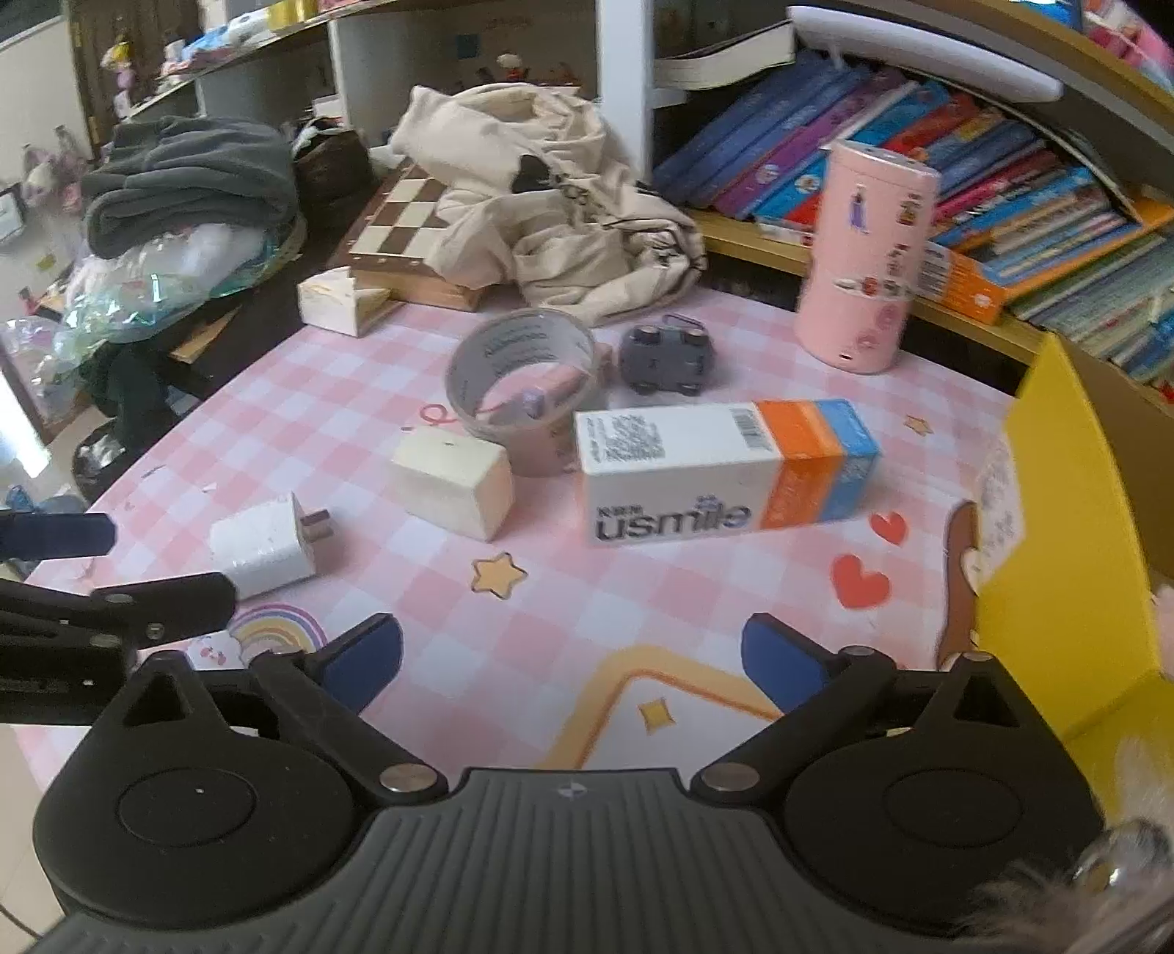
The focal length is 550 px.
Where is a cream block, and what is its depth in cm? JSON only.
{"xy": [454, 483], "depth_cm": 24.1}
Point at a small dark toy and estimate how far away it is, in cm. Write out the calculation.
Pixel: (665, 358)
Opposite edges: (618, 354), (715, 355)
Size in pixels = √((715 - 618)² + (355 - 354)²) = 97 px
Real size ≈ 6.1 cm
Depth = focal length · real size / size in pixels = 550 · 6.1 / 97 = 34.6 cm
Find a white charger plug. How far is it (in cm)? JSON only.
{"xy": [265, 545], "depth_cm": 23.3}
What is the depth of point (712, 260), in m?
0.48
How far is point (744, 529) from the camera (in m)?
0.26
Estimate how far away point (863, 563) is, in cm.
25.0
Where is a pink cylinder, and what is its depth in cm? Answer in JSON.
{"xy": [866, 257], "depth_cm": 30.4}
